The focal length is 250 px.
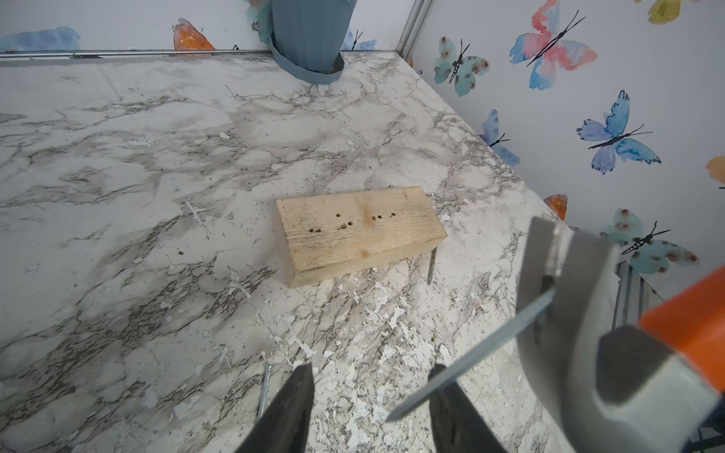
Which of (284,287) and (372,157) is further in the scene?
(372,157)

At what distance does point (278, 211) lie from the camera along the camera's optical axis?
0.255 meters

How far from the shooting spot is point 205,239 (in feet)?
0.831

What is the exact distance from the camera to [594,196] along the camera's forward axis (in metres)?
0.552

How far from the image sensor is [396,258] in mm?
322

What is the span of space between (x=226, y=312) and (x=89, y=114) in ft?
0.835

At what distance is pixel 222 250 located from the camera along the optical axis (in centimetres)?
25.4

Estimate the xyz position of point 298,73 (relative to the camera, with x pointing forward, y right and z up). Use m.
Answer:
(0.424, -0.112, 0.245)

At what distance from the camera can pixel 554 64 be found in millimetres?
516

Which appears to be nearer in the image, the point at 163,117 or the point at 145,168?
the point at 145,168

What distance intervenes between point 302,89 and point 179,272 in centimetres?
32.9

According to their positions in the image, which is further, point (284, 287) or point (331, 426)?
point (284, 287)

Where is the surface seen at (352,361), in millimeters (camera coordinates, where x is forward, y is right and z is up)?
(249, -14, -120)

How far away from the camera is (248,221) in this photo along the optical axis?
0.280m

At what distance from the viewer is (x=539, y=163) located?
1.960 ft

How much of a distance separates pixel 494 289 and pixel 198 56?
1.789 ft

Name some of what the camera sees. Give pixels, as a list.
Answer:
- nail (470,357)

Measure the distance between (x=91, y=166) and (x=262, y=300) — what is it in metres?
0.207
